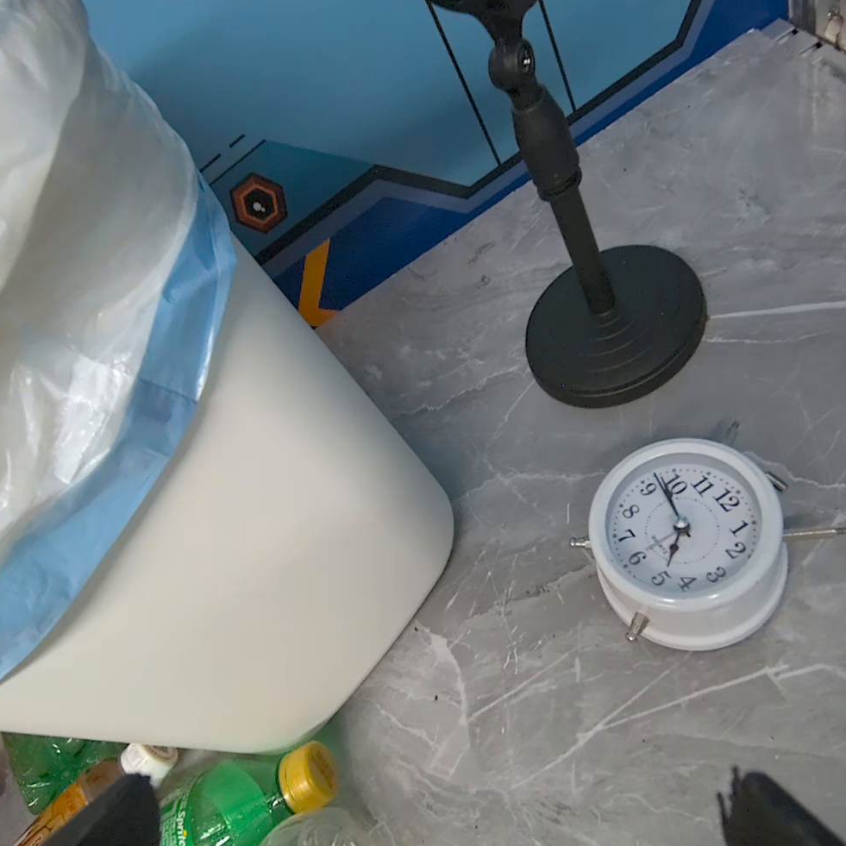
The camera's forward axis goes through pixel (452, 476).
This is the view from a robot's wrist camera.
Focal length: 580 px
1. how far away is the green bottle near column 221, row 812 from the gripper's fingertips in x, y and z? use inches and camera axes x right, y forward, z up, measuring from the fingertips.
(-4.4, 8.2, -4.5)
2. Give three numbers, x, y, z, in inches: the position of the white alarm clock relative to the camera, with axes x right, y forward, z up.
(4.5, 10.7, -0.6)
